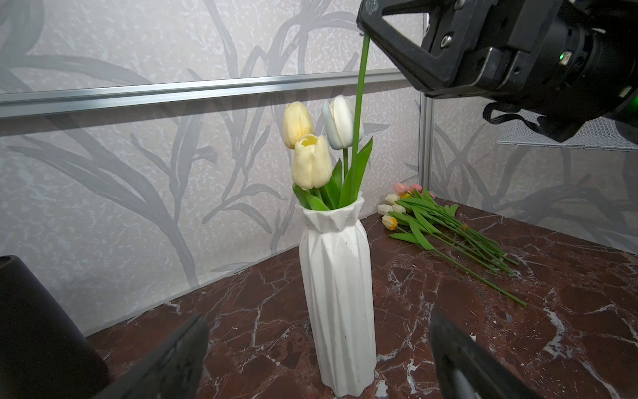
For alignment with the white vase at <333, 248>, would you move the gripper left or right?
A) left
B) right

B

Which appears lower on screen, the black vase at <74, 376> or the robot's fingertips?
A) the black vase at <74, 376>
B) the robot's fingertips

A

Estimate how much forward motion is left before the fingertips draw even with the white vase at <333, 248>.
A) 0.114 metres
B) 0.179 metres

A

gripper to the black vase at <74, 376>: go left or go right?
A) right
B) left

B

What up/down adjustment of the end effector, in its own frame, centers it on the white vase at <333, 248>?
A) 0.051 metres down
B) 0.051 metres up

A

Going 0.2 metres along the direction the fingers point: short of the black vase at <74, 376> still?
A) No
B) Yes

A

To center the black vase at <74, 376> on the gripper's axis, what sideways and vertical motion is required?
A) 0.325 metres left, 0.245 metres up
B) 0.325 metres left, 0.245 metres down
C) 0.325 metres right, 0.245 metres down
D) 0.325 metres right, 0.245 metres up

B

